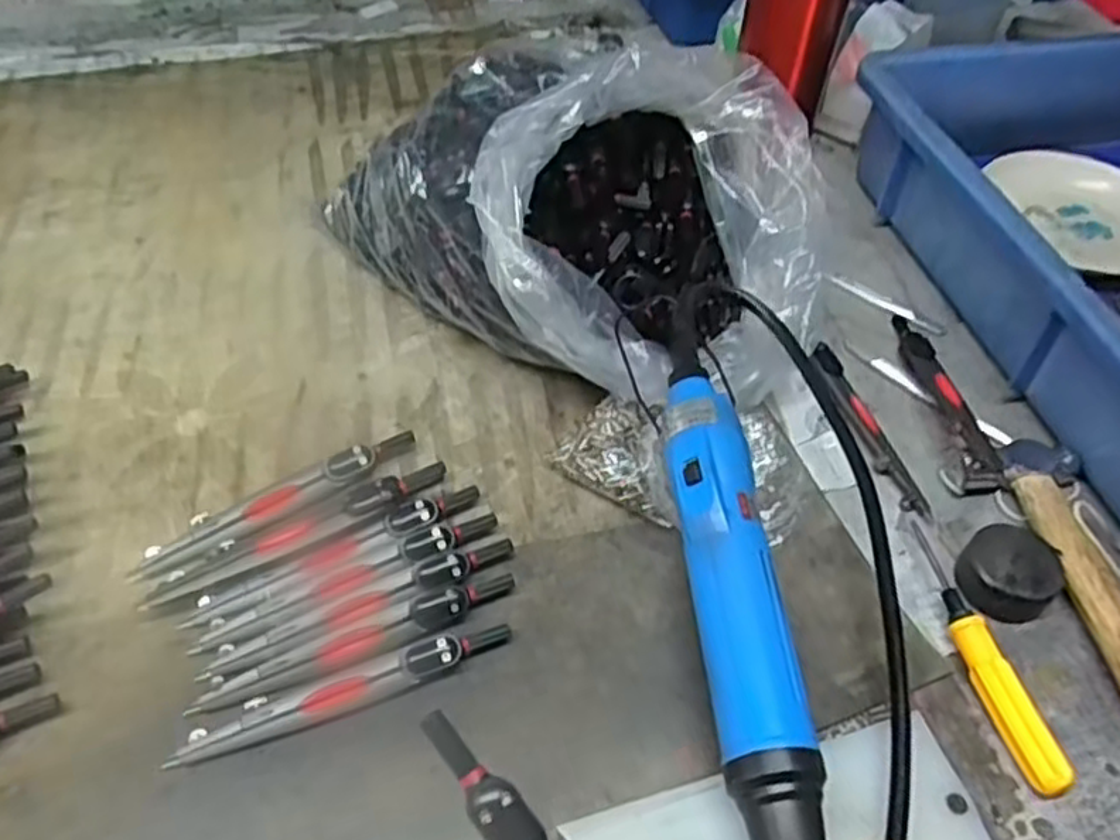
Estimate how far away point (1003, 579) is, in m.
0.372
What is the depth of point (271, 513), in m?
0.388
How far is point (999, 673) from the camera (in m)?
0.355
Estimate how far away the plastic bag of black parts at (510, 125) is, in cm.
46.0
